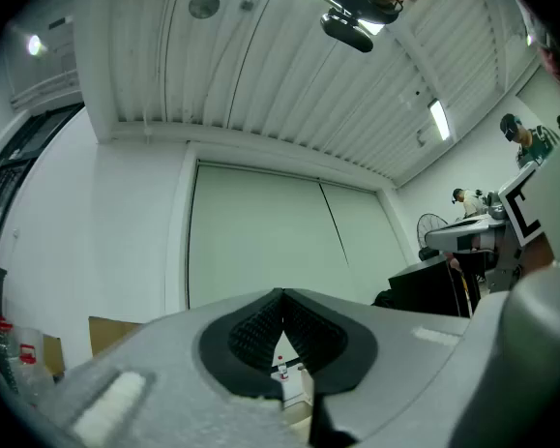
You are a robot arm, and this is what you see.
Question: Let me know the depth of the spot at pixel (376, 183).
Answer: 275.6 centimeters.

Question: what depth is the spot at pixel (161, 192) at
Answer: 101.3 centimeters.

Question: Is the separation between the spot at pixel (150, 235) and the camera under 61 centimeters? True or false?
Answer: False.

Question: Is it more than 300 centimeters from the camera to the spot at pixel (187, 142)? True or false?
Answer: False.

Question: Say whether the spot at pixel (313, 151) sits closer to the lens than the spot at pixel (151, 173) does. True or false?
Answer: False.

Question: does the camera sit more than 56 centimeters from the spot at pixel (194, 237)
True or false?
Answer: True.

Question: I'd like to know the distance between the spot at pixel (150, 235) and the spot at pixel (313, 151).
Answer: 225.4 centimeters.

